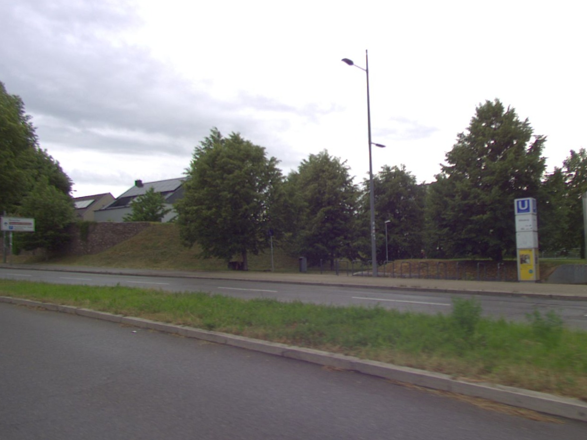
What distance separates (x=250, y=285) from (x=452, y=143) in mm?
12753

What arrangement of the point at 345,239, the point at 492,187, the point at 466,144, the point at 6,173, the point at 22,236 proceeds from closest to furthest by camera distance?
the point at 6,173 → the point at 492,187 → the point at 466,144 → the point at 345,239 → the point at 22,236

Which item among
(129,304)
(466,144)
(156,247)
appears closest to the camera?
(129,304)

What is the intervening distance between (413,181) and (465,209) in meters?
18.0

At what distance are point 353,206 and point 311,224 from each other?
3.33 meters

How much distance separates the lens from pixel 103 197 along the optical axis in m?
75.1

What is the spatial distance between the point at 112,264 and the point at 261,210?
1552 centimetres

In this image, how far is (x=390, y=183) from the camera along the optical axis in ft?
132

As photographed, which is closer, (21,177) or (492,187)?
(21,177)

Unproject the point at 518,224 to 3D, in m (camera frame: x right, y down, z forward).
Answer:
(10.20, 0.20, 20.40)

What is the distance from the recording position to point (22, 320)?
10.2 metres

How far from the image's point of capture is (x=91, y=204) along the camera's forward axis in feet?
246

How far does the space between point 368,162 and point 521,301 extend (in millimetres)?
10778

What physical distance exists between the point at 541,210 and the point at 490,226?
2631 millimetres

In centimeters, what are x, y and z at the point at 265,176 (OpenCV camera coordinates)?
(-167, -259, 2943)

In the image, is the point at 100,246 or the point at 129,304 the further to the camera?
the point at 100,246

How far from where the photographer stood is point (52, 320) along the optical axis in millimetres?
10051

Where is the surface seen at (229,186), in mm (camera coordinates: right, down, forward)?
(-3581, -1862, 27242)

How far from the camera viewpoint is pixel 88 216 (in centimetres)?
7179

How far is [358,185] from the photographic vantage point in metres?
41.1

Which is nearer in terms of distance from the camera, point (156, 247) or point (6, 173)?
point (6, 173)

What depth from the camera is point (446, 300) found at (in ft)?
41.2

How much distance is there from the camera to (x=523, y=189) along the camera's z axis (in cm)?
2169
